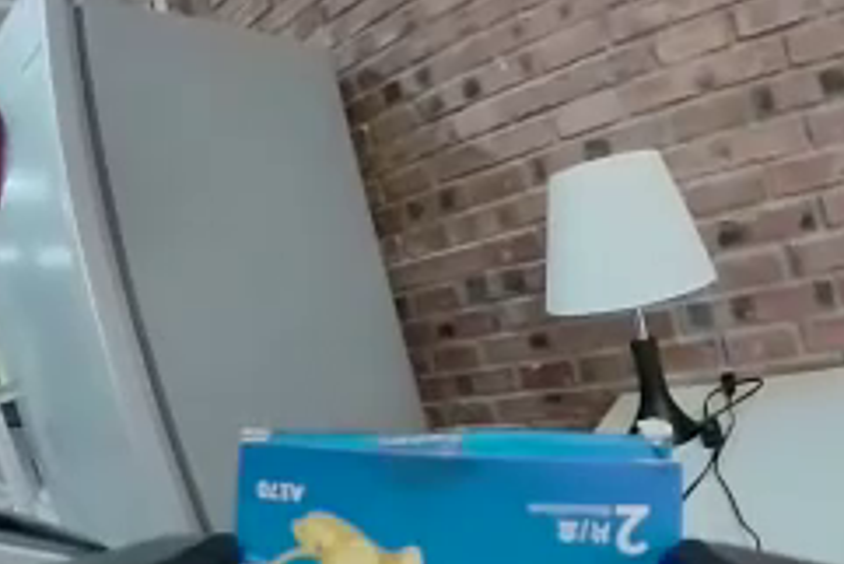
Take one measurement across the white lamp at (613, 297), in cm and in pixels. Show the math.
Actual size ≈ 16.0 cm
Opposite edges: (548, 297), (684, 297)
Size in the image = 684 − 548 = 136 px
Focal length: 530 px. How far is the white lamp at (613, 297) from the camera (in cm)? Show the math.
Depth = focal length × actual size / size in the image = 530 × 16.0 / 136 = 62.4 cm
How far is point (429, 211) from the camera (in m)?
1.016
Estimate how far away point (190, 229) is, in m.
0.667
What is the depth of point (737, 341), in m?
0.770
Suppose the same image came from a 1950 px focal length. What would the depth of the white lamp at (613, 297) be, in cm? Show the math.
Depth = focal length × actual size / size in the image = 1950 × 16.0 / 136 = 229.4 cm
